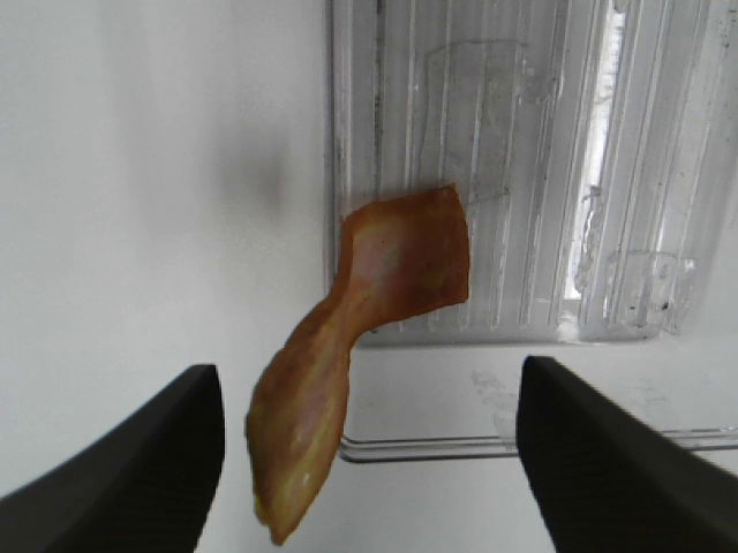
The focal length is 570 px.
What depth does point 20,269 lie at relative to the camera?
0.189 meters

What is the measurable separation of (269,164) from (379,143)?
0.119 feet

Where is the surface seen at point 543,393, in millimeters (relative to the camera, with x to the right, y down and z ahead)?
(32, 26, 105)

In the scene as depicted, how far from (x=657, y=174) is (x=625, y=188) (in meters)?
0.011

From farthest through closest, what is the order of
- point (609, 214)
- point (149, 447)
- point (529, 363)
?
point (609, 214), point (529, 363), point (149, 447)

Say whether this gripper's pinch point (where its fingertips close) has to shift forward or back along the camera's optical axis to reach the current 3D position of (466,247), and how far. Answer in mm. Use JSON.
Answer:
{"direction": "forward", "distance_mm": 73}

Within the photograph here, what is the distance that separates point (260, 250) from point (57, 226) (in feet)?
0.211

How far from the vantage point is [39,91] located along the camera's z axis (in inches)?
6.73

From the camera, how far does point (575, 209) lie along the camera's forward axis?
19.6cm

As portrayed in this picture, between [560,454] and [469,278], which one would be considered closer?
[560,454]

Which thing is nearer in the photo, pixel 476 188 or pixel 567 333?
pixel 476 188

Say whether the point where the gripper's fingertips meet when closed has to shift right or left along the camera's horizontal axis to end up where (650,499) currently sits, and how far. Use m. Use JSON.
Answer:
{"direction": "right", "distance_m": 0.035}

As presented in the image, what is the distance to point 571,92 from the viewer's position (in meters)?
0.183

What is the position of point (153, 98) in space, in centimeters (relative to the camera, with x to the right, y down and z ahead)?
(-6.5, -4.6, 17.4)

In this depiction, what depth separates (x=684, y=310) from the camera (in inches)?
8.41

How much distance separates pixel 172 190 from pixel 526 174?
11.6 cm

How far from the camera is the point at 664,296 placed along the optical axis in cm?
21.1

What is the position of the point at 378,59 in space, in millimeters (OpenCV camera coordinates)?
(4, -59, 175)

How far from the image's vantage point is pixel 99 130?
0.577 feet

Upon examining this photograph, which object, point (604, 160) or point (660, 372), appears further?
point (660, 372)

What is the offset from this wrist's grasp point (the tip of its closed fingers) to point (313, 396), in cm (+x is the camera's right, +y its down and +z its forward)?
(-1.2, 0.0, 0.3)

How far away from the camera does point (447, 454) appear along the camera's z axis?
16.4 cm

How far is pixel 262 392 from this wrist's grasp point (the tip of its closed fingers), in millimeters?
24

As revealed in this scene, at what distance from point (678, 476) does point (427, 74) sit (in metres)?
0.135

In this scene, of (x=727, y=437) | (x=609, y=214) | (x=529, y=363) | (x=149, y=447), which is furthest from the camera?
(x=609, y=214)

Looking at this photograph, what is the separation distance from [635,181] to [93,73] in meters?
0.176

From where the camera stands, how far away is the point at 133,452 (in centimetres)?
8.3
